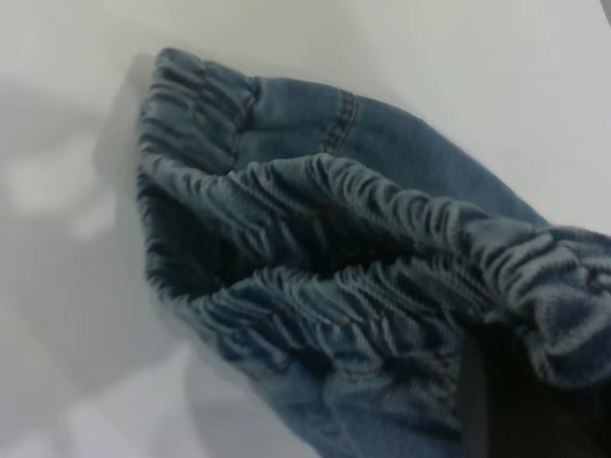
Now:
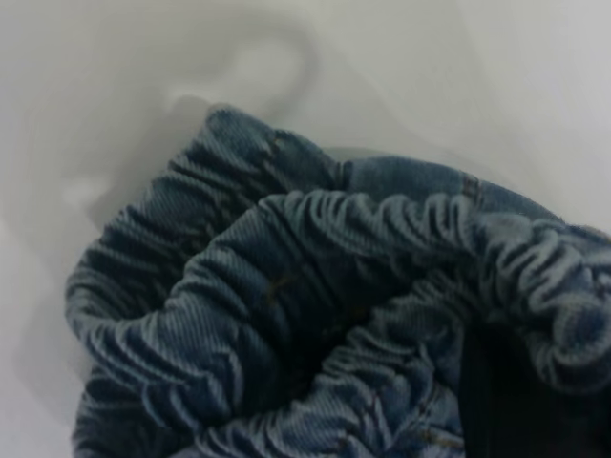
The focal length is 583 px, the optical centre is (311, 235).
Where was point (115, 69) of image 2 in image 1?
[80, 45]
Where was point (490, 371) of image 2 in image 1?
on the gripper
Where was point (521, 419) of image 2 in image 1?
on the gripper
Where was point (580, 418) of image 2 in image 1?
on the gripper
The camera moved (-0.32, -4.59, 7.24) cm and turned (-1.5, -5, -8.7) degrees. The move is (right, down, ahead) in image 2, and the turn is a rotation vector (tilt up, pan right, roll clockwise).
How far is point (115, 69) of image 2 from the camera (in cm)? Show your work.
Same point in image 1: (80, 45)
Lens distortion: small
Without the rotation = (80, 45) rotated by (1.5, 5, 8.7) degrees = (167, 5)
Shift in y = 5 - 69 = -64 px
Pixels from centre = 5 - 235 = -230 px
Depth = (focal length * move down - pixels from centre * move ahead) / shift = (583 * (-4.59) - (-230) * 7.24) / (-64) = (-2675.97 - (-1665.2)) / (-64) = -1010.77 / (-64) = 15.8 cm
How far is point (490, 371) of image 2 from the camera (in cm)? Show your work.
Same point in image 1: it moves with the camera, so can't triangulate
Depth by eye: about 10.6 cm
